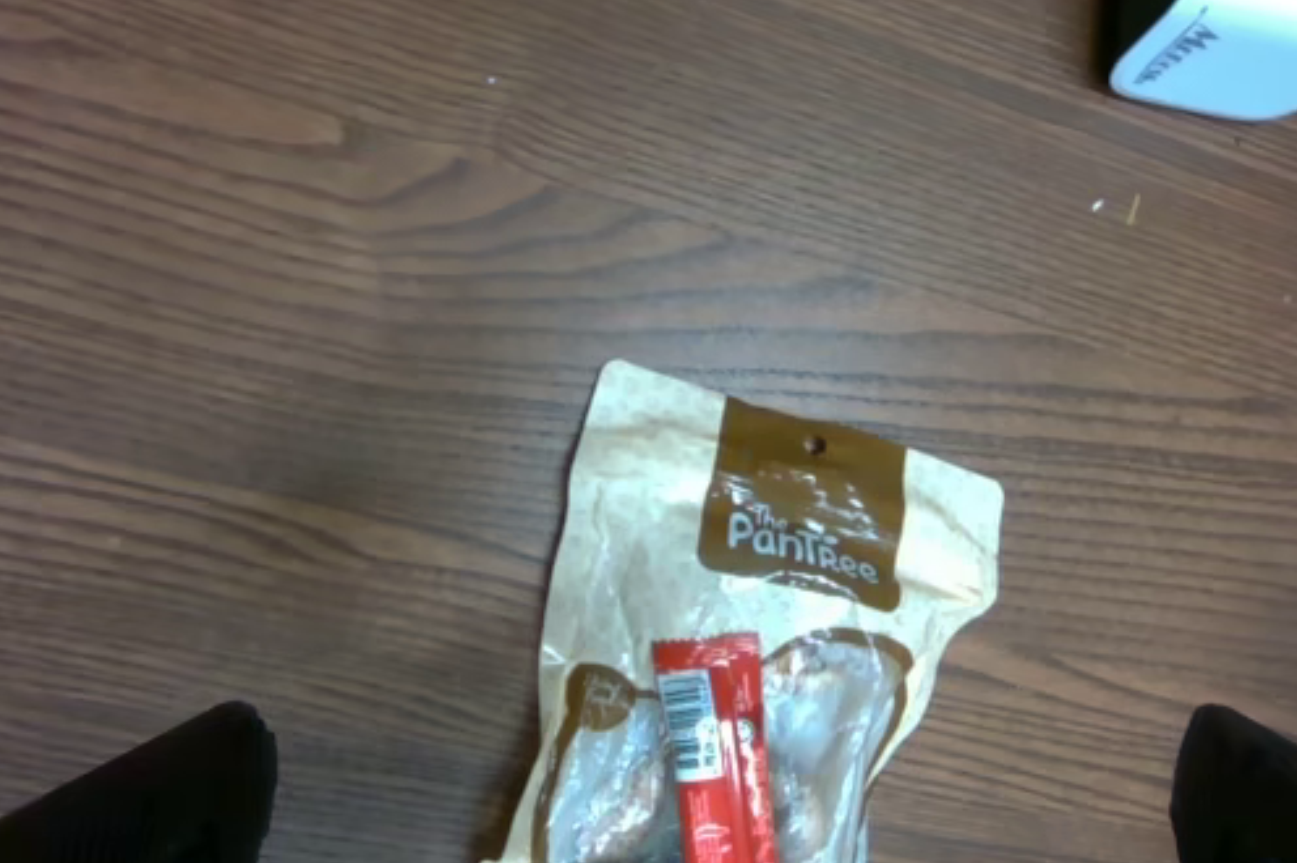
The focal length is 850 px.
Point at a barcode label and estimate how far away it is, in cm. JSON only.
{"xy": [686, 686], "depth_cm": 26.4}
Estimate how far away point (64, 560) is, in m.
0.252
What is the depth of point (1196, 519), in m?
0.339
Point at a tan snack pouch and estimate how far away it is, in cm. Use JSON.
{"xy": [759, 524], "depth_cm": 27.6}
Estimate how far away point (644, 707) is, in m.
0.267
